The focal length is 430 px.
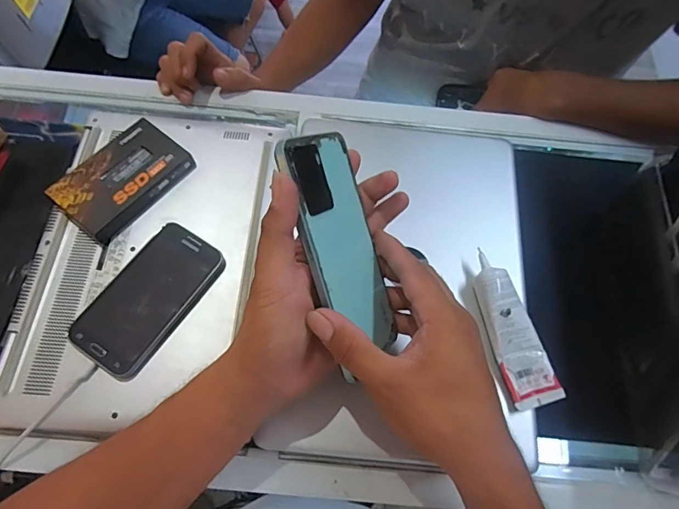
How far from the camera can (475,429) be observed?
24.6cm

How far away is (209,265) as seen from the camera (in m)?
0.381

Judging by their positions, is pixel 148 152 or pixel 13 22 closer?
pixel 148 152

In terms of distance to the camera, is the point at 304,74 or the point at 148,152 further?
the point at 304,74

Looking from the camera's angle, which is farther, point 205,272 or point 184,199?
point 184,199

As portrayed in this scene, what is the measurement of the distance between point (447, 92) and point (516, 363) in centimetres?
37.8

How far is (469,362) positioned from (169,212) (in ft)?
0.997

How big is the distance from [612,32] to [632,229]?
23.2 cm

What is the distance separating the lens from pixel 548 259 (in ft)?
1.470

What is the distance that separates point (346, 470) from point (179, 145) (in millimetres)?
332

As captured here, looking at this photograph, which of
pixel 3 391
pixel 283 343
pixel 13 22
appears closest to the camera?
pixel 283 343

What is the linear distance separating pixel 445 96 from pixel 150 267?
0.431m

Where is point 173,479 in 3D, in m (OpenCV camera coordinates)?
(-0.106, 0.142, 0.275)

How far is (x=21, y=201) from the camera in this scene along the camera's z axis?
16.83 inches

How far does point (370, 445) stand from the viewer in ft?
1.108

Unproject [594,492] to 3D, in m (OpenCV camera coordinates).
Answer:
(0.208, 0.194, 0.355)

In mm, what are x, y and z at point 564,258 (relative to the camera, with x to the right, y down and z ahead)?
(226, 4, 438)

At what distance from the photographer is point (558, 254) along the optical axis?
1.449 ft

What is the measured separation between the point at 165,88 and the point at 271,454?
40.1 centimetres

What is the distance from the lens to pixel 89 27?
1.235m

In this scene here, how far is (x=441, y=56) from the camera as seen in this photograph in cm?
57.7

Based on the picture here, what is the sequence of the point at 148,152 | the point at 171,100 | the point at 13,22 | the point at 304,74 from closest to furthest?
the point at 148,152, the point at 171,100, the point at 304,74, the point at 13,22

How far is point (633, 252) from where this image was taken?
386 mm
